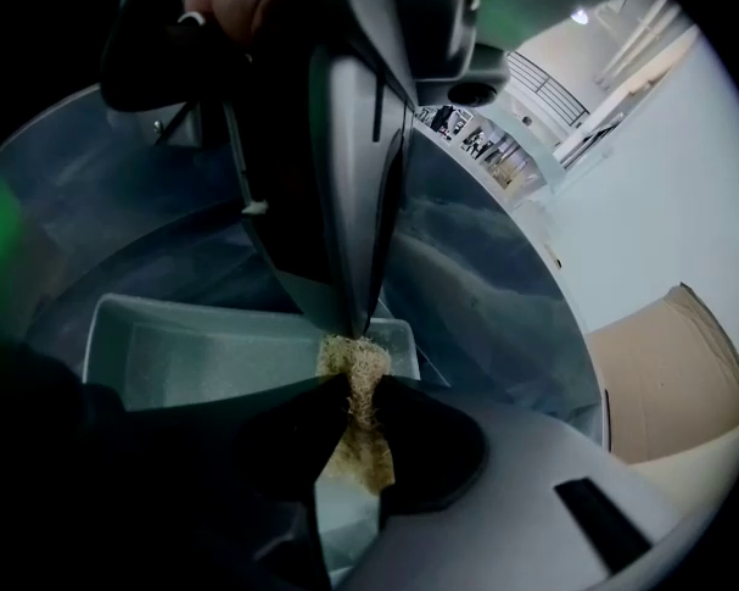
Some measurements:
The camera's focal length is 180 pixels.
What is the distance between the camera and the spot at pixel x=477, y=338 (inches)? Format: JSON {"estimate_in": 5.0}
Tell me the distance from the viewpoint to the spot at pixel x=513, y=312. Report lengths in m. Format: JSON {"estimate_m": 0.099}
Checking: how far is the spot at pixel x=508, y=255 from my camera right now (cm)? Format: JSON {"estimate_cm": 8.6}
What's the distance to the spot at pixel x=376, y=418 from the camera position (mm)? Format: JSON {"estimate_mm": 96}
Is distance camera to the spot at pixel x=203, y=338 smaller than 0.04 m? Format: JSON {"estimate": false}
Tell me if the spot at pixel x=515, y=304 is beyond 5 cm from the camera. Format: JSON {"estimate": true}
